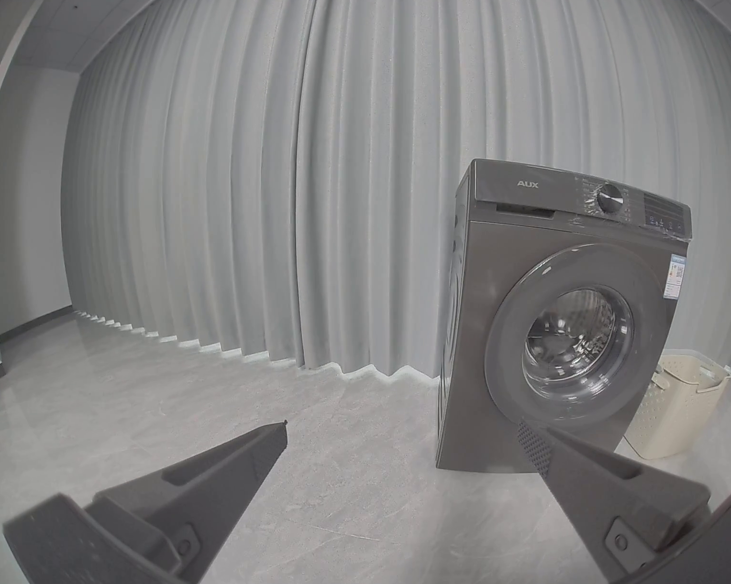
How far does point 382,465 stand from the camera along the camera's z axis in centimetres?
67.6

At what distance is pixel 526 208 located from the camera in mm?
402

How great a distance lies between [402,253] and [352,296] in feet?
0.959

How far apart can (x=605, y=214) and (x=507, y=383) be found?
0.426 metres

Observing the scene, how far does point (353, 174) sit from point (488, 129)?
56.5 centimetres

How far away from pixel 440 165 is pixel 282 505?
1.238m

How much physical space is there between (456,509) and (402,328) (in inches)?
29.36

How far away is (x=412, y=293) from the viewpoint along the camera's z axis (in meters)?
1.046

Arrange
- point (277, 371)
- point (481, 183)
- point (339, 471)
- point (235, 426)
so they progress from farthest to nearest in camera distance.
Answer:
1. point (277, 371)
2. point (235, 426)
3. point (339, 471)
4. point (481, 183)

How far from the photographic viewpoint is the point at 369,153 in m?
0.965

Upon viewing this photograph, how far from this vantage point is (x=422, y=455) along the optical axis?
700 millimetres

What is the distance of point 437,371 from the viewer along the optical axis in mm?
1077

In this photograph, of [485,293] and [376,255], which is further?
[376,255]

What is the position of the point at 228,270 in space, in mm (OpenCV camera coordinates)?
(-722, -116, 1238)

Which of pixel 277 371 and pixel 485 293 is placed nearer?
pixel 485 293

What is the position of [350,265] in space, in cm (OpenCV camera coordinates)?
(-6.6, -11.4, 107.2)

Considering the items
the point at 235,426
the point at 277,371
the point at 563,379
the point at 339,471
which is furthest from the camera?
the point at 277,371

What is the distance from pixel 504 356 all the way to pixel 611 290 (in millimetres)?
292

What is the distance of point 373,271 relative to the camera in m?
1.076

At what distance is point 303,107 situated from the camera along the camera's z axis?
90.1cm

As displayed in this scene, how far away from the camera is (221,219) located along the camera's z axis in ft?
3.806

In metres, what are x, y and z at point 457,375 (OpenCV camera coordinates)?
(0.210, 0.195, 0.532)

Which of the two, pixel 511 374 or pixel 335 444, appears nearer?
pixel 511 374
